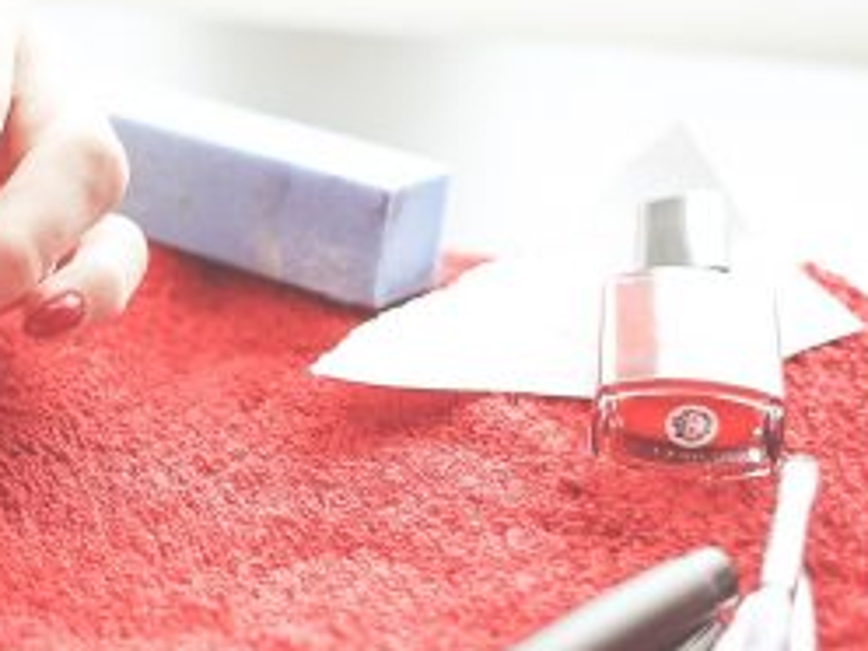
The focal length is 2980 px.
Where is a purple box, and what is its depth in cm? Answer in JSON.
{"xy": [285, 197], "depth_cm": 53.2}
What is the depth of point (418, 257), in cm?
53.3
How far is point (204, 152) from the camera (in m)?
0.544
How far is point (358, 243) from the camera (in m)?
0.525
